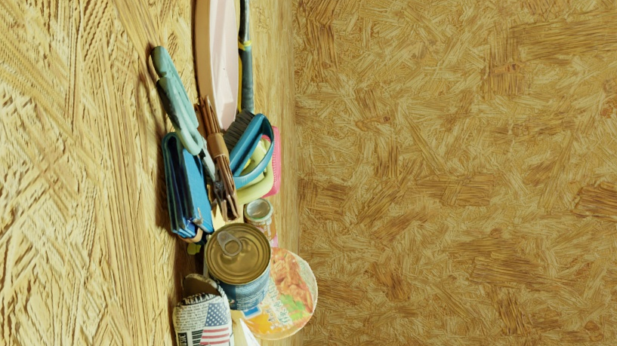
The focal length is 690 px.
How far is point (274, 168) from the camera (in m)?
1.357
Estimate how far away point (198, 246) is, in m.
0.884
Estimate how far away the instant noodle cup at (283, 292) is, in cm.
116.2
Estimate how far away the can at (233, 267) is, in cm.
82.8
